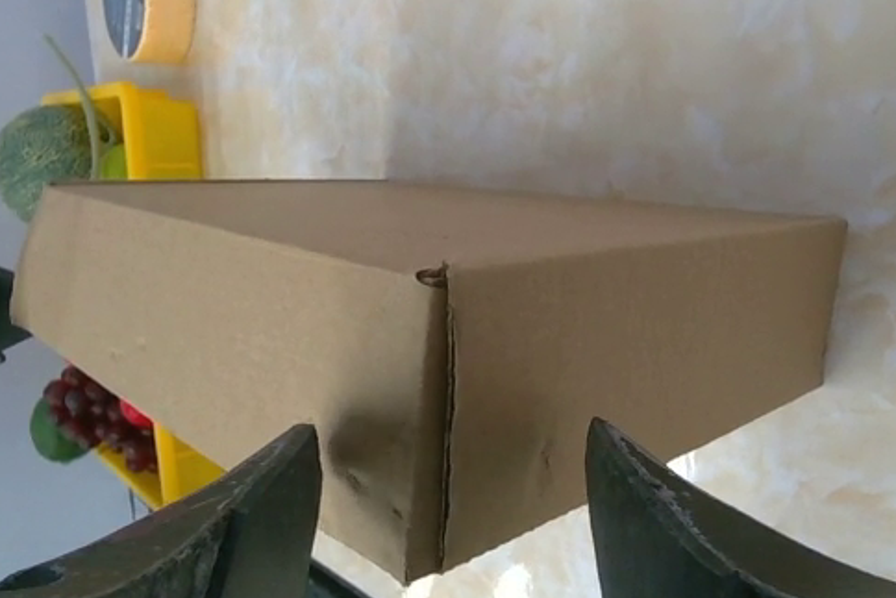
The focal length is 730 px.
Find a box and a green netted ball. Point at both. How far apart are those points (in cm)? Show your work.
Box: pixel (454, 332), depth ≈ 12.9 cm
Green netted ball: pixel (41, 149), depth ≈ 61.6 cm
Difference in the image plane ≈ 40.0 cm
Depth difference = 61.6 - 12.9 = 48.7 cm
Straight-line distance = √(difference in the image plane² + depth difference²) = √(40.0² + 48.7²) = 63.0 cm
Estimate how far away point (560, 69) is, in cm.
32.1
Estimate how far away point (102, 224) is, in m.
0.244
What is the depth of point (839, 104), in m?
0.239
